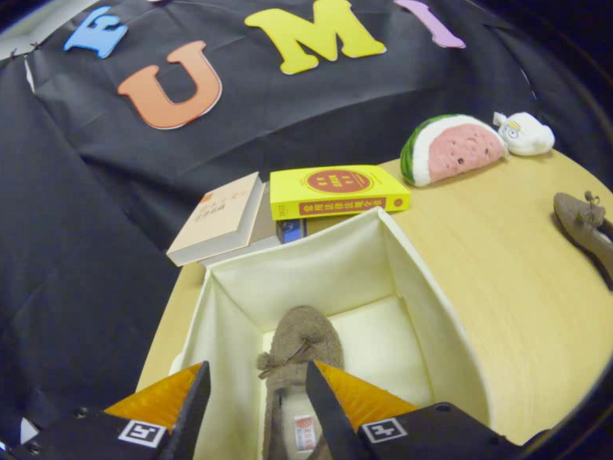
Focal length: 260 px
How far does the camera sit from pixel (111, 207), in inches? roughly 27.2 in
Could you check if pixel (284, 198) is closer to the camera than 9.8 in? no
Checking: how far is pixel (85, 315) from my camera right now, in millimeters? roughly 518 mm
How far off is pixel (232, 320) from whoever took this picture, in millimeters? roughly 260 mm
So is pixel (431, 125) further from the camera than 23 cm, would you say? yes
